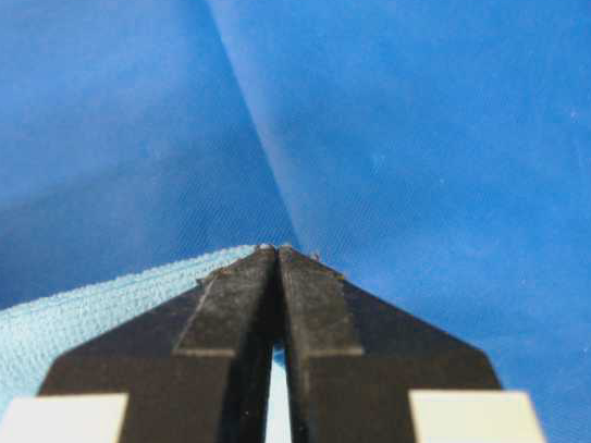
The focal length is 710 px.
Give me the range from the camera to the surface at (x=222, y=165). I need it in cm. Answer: I'd say 27.0 cm.
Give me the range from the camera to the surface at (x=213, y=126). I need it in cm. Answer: I'd say 27.4 cm.
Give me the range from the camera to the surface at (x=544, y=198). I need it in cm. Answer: I'd say 27.9 cm.
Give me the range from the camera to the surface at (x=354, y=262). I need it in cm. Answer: I'd say 26.5 cm.
